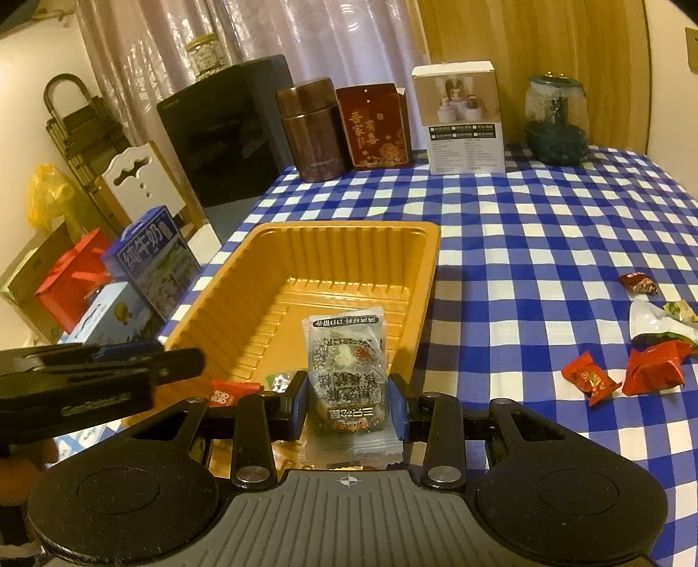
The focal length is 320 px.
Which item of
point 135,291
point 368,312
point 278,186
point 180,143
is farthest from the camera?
point 180,143

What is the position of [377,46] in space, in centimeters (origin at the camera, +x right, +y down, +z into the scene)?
(12.7, -109.5, 108.0)

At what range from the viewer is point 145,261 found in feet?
2.442

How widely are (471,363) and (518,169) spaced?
406mm

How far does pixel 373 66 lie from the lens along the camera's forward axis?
1162mm

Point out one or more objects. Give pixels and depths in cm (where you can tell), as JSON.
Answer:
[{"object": "green candy", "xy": [279, 382]}, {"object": "white box", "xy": [463, 118], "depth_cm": 43.7}, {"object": "red candy", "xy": [229, 391], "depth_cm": 26.6}, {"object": "brown canister", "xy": [314, 131], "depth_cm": 54.0}, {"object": "red box", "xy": [375, 127], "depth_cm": 52.0}, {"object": "orange plastic tray", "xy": [306, 249], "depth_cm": 36.6}]

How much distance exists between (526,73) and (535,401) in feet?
1.973

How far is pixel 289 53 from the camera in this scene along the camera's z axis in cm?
118.3

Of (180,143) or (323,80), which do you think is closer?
(323,80)

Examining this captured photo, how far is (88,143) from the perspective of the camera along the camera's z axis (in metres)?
1.370

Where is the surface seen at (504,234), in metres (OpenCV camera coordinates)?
(0.196, -0.083, 0.369)

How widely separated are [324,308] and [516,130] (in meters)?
0.548

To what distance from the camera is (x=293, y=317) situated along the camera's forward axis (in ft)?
1.142

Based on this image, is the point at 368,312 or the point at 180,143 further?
the point at 180,143

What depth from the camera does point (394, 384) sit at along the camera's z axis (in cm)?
11.8

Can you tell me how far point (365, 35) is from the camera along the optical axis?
1.053 m

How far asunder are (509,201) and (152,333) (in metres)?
0.867

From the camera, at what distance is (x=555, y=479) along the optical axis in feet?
0.158
